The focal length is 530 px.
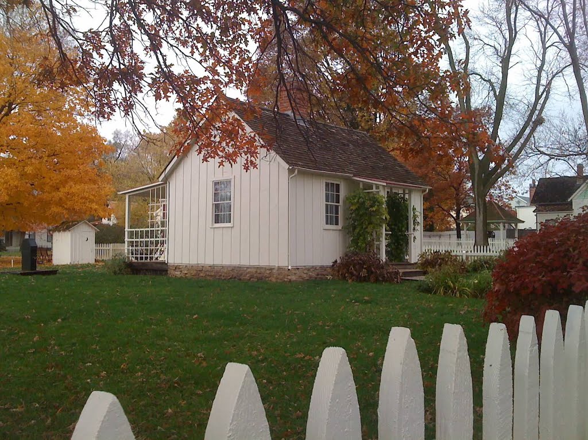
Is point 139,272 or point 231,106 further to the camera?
point 139,272

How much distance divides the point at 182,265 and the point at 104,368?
12252 millimetres

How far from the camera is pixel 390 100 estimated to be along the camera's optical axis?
6605 millimetres

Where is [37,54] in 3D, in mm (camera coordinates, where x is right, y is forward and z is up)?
(-8182, 17016, 5266)

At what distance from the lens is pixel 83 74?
782cm

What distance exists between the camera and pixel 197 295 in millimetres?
10977

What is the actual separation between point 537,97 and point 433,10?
2314cm

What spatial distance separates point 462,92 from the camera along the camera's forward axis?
21.9 feet

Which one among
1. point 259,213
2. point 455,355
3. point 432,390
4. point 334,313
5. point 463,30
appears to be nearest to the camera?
point 455,355

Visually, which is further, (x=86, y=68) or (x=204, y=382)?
(x=86, y=68)

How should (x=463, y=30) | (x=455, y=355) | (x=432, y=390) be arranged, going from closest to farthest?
(x=455, y=355), (x=432, y=390), (x=463, y=30)

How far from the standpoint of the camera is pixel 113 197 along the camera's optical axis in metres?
36.7

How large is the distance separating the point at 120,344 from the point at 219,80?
3684 millimetres

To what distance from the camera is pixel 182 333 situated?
23.4 ft

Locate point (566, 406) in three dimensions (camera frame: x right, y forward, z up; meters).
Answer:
(1.35, 2.65, -0.93)

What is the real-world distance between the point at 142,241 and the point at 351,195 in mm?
10547

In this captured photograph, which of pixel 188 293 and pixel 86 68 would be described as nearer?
pixel 86 68

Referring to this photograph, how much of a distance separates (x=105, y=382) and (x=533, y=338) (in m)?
4.05

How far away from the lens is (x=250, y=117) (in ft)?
24.3

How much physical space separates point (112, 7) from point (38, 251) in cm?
2498

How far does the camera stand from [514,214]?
1759 inches

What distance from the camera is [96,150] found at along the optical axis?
21250 millimetres

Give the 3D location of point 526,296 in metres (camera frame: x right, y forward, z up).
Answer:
(2.44, 5.61, -0.80)
